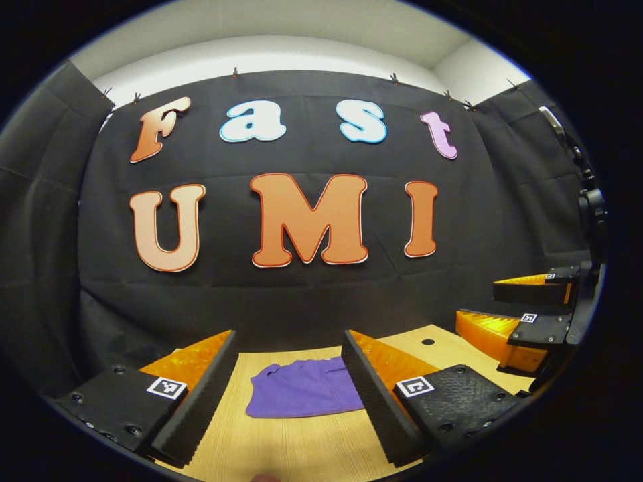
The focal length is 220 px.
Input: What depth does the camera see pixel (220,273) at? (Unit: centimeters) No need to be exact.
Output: About 65 centimeters from the camera.
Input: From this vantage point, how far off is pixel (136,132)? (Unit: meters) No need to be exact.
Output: It's about 0.55 meters away.
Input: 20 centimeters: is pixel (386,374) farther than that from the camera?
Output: No.
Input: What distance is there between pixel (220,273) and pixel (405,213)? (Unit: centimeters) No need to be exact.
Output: That's roughly 70 centimeters.
